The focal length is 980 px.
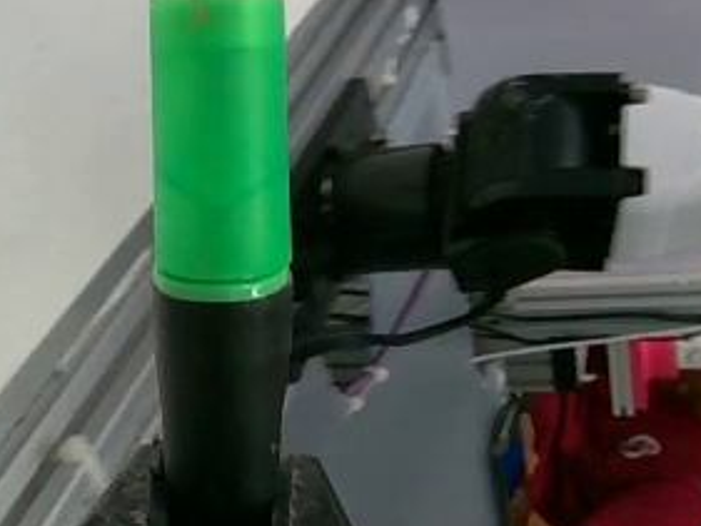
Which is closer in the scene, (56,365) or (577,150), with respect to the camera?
(56,365)

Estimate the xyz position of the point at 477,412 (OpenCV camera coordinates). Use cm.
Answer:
(10.8, 13.0, 84.6)

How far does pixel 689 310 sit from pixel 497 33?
26.0 centimetres

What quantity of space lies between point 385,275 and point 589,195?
0.686ft

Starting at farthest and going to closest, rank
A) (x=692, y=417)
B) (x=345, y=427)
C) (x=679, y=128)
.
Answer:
(x=692, y=417)
(x=345, y=427)
(x=679, y=128)

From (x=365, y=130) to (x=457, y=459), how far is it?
31.2cm

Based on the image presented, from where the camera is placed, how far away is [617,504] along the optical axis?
1.852 metres

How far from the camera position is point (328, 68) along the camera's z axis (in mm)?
544

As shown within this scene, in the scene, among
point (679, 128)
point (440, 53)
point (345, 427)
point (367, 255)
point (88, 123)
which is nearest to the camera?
point (88, 123)

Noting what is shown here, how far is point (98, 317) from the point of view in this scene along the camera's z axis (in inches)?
12.65

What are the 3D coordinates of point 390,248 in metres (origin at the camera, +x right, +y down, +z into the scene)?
(0.019, -0.006, 0.480)

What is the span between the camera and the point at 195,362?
108 millimetres

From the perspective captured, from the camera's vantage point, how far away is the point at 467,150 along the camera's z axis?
1.498 ft

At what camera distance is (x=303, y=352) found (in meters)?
0.465

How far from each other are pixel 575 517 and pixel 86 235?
1.766m

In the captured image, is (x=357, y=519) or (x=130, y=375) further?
(x=357, y=519)

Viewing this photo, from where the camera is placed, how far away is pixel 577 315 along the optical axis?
81.0cm

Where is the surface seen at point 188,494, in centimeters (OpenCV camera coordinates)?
(-1.9, 2.7, 11.2)

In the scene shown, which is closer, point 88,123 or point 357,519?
point 88,123

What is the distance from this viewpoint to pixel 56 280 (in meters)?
0.298

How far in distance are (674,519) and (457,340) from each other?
1.237m

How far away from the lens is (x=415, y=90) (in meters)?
0.695

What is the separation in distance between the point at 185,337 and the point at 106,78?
0.245 meters
